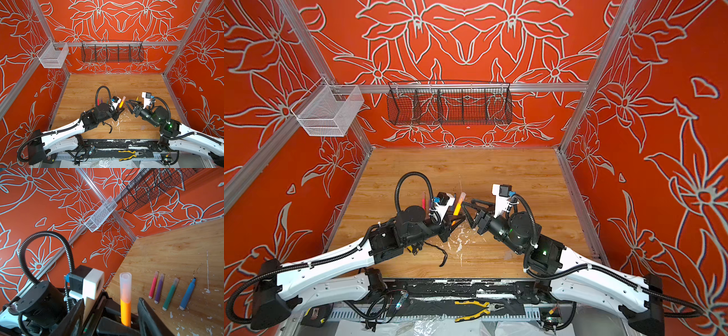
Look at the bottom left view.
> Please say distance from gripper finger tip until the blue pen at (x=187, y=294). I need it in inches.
14.6 inches
